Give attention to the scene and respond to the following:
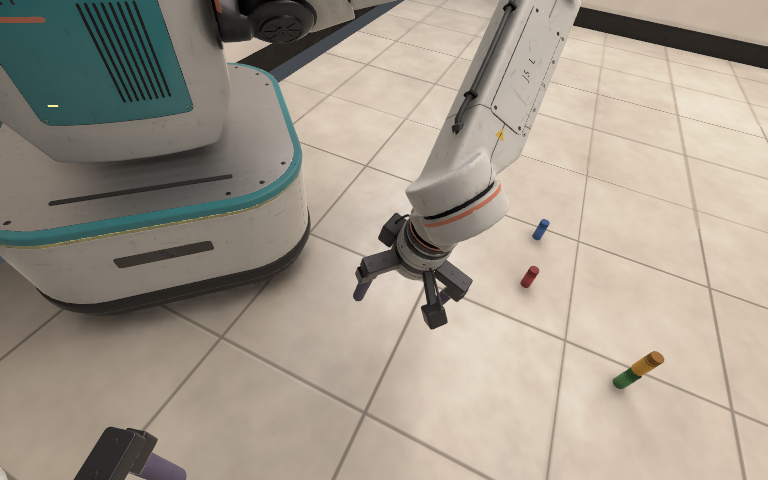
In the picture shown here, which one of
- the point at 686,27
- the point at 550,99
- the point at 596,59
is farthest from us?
the point at 686,27

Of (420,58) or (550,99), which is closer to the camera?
(550,99)

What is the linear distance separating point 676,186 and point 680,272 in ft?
1.228

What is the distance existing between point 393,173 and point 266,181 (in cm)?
50.8

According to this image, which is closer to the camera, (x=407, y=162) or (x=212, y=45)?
(x=212, y=45)

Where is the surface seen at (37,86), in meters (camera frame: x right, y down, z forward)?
(-0.436, -0.193, 0.455)

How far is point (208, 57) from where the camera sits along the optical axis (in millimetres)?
513

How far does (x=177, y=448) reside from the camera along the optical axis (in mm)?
556

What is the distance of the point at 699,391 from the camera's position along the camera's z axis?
0.679 m

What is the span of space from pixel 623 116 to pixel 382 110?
91.5cm

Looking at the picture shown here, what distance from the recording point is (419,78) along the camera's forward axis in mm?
1442

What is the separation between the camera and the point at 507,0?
1.304 feet

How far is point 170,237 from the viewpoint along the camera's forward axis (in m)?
0.555

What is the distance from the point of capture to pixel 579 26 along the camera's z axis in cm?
200.3

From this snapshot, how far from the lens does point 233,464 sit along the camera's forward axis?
0.548 m

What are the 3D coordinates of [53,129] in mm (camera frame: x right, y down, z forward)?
(-457, -153, 500)

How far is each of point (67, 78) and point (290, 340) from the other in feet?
1.659

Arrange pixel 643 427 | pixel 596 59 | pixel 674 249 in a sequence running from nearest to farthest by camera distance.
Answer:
pixel 643 427 < pixel 674 249 < pixel 596 59

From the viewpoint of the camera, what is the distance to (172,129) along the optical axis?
0.549m

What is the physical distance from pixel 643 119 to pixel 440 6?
1.293 metres

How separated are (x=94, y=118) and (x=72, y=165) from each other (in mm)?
131

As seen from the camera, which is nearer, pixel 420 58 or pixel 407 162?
pixel 407 162

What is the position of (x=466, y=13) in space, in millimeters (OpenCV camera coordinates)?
(458, -1258, 2009)
